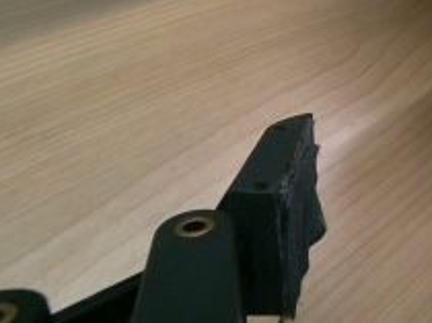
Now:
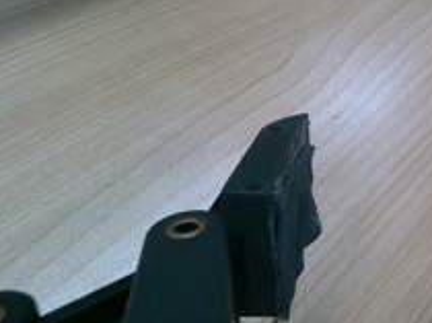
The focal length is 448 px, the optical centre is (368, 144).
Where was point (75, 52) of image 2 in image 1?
[167, 27]
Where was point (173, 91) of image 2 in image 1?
[250, 71]
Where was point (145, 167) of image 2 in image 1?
[221, 136]
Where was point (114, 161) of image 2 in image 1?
[195, 127]
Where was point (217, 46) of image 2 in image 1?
[290, 35]
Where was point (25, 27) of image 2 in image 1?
[127, 2]
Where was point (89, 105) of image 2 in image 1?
[177, 76]
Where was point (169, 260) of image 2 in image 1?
on the gripper
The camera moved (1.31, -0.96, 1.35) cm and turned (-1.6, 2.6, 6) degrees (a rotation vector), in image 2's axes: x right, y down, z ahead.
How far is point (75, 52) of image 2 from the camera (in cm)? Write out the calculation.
In image 1: (167, 27)
Lens distortion: small
With the camera's turn undone = (167, 27) rotated by (1.6, -2.6, -6) degrees = (128, 34)
Parallax in x = 128 − 75 = 53 px
Pixels from centre = 128 − 368 = -240 px
Depth = (focal length × move right − pixels from centre × move ahead) / parallax = (448 × 1.31 − (-240) × 1.35) / 53 = (586.88 − (-324)) / 53 = 910.88 / 53 = 17.2 cm
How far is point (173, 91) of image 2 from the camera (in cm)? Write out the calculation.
In image 1: (250, 71)
Lens distortion: small
With the camera's turn undone = (250, 71) rotated by (1.6, -2.6, -6) degrees = (220, 71)
Parallax in x = 220 − 173 = 47 px
Pixels from centre = 220 − 368 = -148 px
Depth = (focal length × move right − pixels from centre × move ahead) / parallax = (448 × 1.31 − (-148) × 1.35) / 47 = (586.88 − (-199.8)) / 47 = 786.68 / 47 = 16.7 cm
